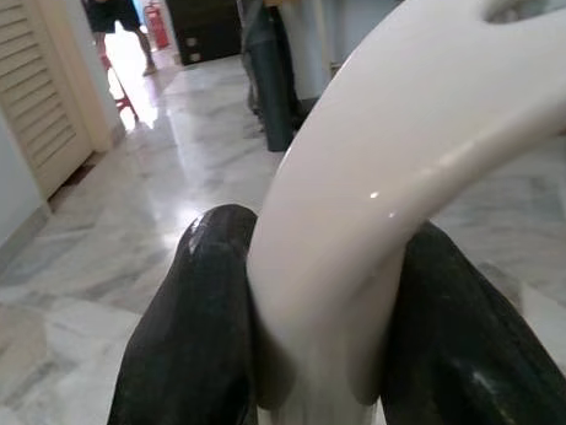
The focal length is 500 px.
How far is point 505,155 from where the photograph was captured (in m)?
0.086

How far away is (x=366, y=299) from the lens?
0.062 m

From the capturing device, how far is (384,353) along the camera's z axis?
70 mm

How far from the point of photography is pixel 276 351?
0.219ft

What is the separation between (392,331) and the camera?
0.069 meters

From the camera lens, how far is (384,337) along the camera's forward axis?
68mm

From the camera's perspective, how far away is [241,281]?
67 millimetres

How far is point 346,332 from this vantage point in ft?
0.209

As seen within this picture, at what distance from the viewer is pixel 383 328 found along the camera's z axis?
67mm
